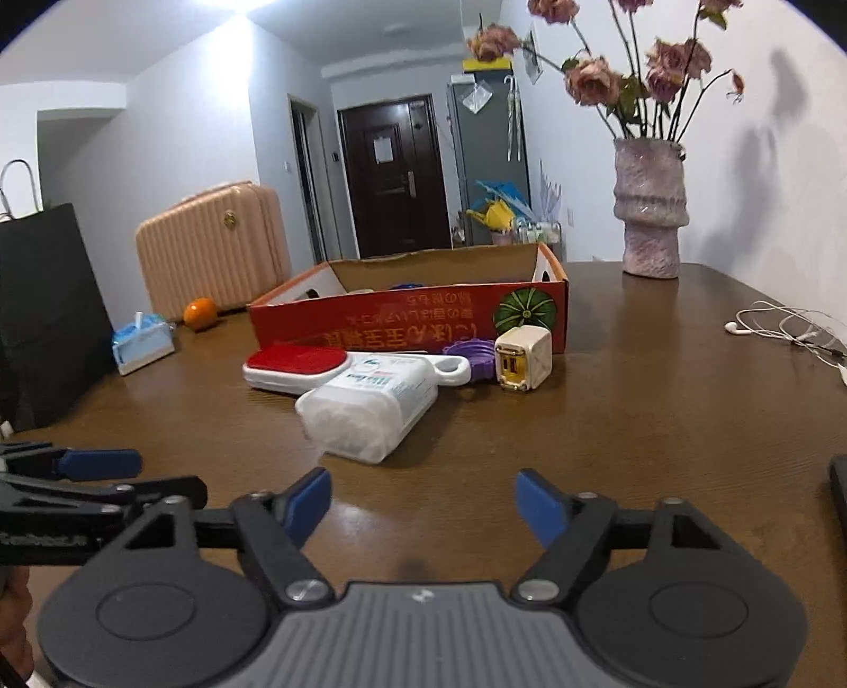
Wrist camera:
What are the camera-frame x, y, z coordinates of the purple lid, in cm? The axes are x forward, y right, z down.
(33.7, 4.8, -2.2)
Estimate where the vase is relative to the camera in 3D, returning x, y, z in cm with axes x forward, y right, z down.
(48.0, 35.4, -33.8)
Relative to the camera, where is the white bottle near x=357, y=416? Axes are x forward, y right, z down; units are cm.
(24.4, -4.2, 2.3)
